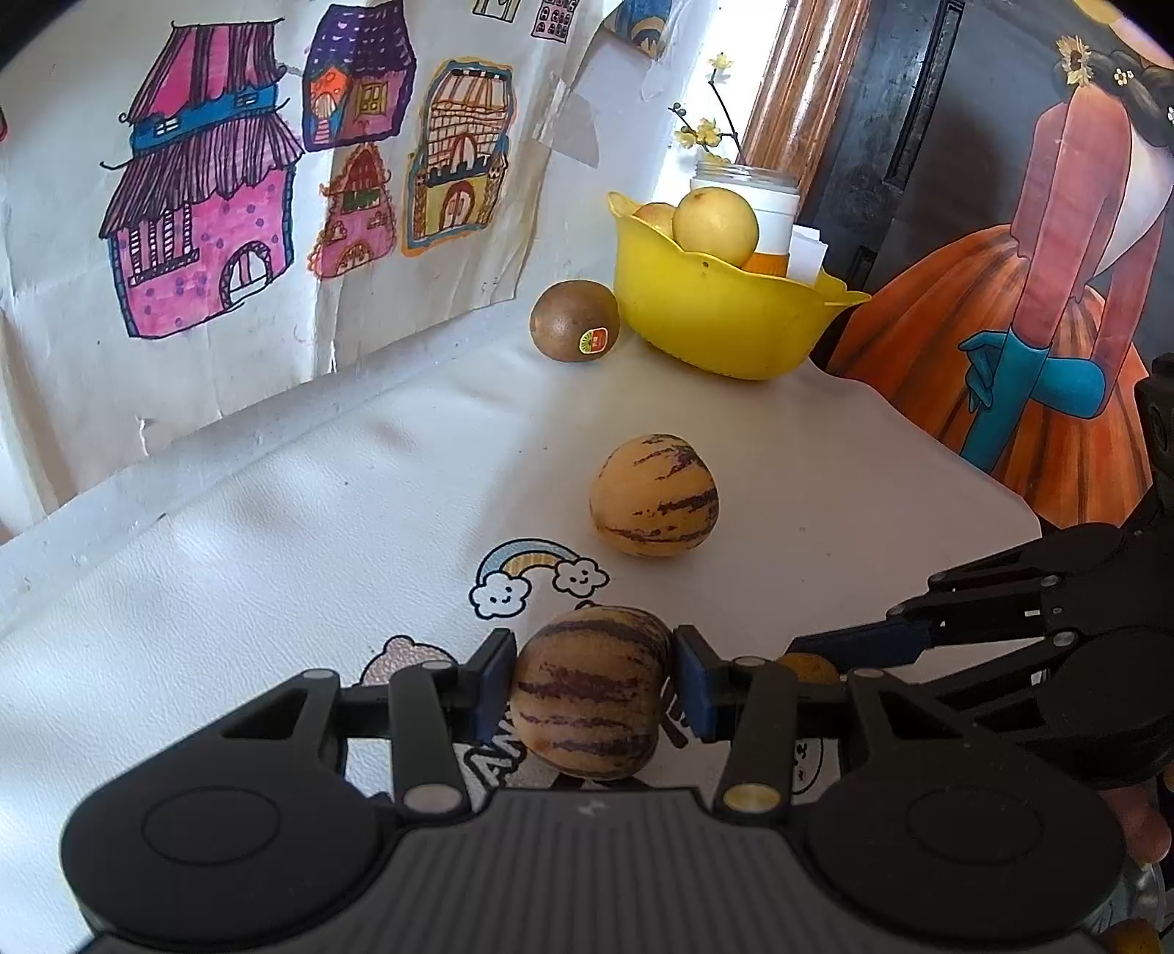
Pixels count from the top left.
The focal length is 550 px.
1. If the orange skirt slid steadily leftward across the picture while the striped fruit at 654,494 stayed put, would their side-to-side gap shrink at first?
Yes
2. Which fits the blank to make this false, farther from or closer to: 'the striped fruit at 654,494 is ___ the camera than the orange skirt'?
Farther from
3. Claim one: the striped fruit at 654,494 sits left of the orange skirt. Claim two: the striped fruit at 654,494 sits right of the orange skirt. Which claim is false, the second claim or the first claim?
The second claim
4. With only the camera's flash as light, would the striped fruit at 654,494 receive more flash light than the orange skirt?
Yes
